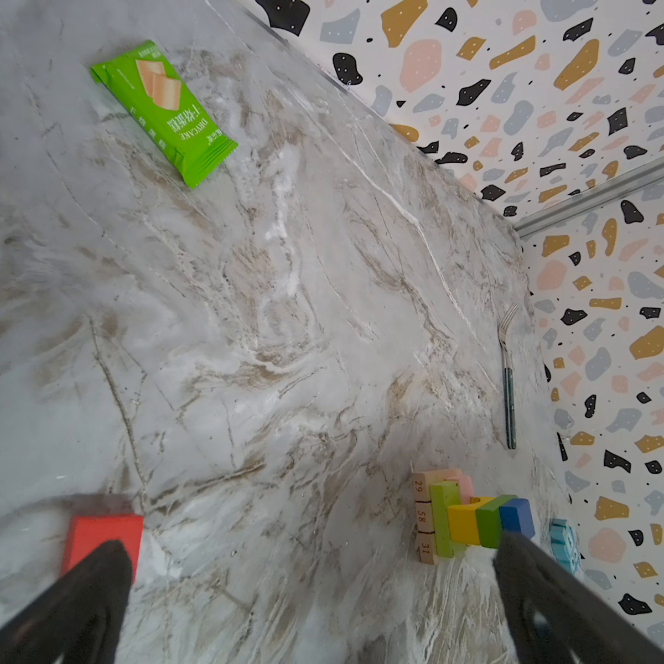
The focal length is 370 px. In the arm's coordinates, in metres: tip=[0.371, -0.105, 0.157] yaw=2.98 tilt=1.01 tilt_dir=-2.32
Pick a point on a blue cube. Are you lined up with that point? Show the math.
Blue cube: at (515, 515)
Where the gripper would land if it went straight down: (136, 525)
Gap right in the image ≈ 0.287 m
Gap up in the image ≈ -0.007 m, after correcting for the viewing angle (in raw pixels, the point is above the landing spot)
Image right, in the arm's axes = (cos(yaw), sin(yaw)) = (cos(2.98), sin(2.98)) = (-0.987, 0.161)
Image up, in the arm's axes = (-sin(yaw), cos(yaw)) = (-0.161, -0.987)
Move = gap right * image right + gap up * image up = 0.287 * (-0.987, 0.161) + (-0.007) * (-0.161, -0.987) = (-0.282, 0.053) m
Goal = tip + move = (0.371, -0.105) + (-0.282, 0.053) = (0.089, -0.052) m
Distance to move = sqrt((-0.282)^2 + 0.053^2) = 0.287 m
Lined up (within 0.02 m)? 0.287 >= 0.02, so no
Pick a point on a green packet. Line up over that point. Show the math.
Green packet: at (139, 77)
Where the gripper would land if it went straight down: (136, 525)
Gap right in the image ≈ -0.035 m
Gap up in the image ≈ 0.251 m
Image right, in the arm's axes = (cos(yaw), sin(yaw)) = (cos(2.98), sin(2.98)) = (-0.987, 0.161)
Image up, in the arm's axes = (-sin(yaw), cos(yaw)) = (-0.161, -0.987)
Move = gap right * image right + gap up * image up = -0.035 * (-0.987, 0.161) + 0.251 * (-0.161, -0.987) = (-0.006, -0.253) m
Goal = tip + move = (0.371, -0.105) + (-0.006, -0.253) = (0.365, -0.358) m
Distance to move = sqrt((-0.006)^2 + (-0.253)^2) = 0.253 m
Lined up before the move (within 0.02 m)? 0.253 >= 0.02, so no
